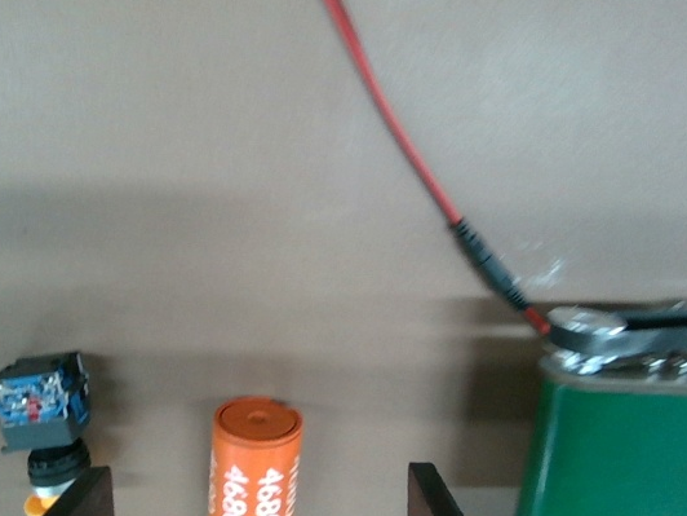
How much space is there between your fingertips and the orange cylinder at pixel column 257, row 432 in inches? Reply in plain English. Answer: Close to 3.2 inches.
